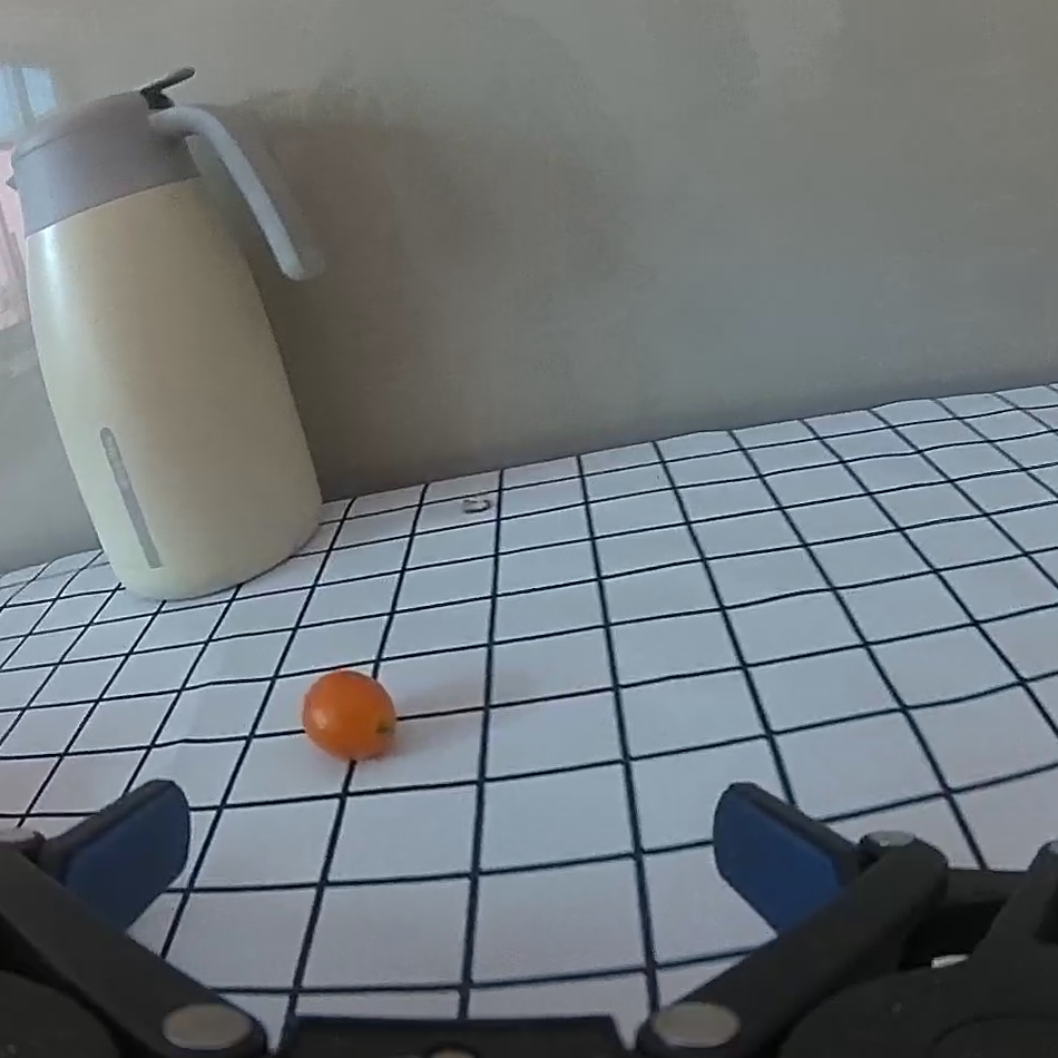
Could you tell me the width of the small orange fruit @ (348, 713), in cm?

3.3 centimetres

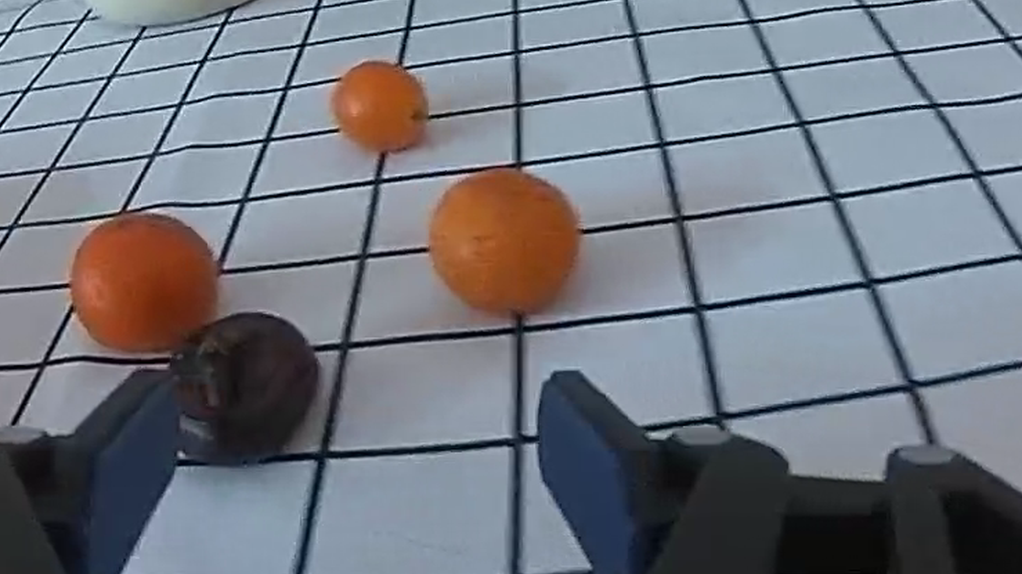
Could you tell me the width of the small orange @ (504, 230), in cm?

3.9 centimetres

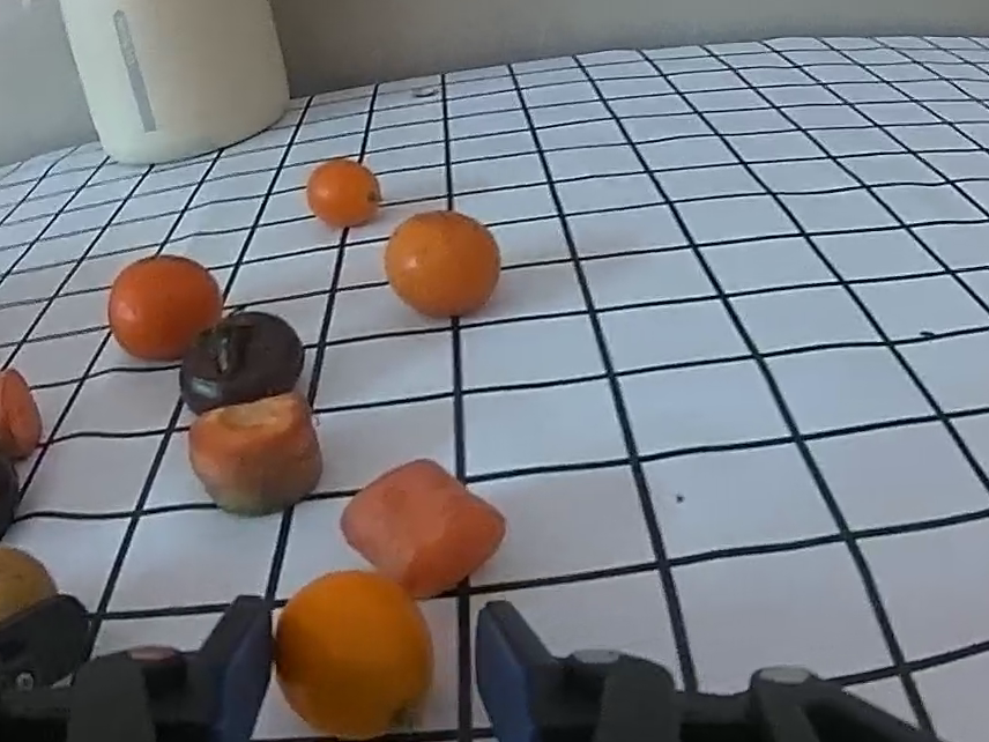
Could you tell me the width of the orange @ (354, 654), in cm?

3.1 centimetres

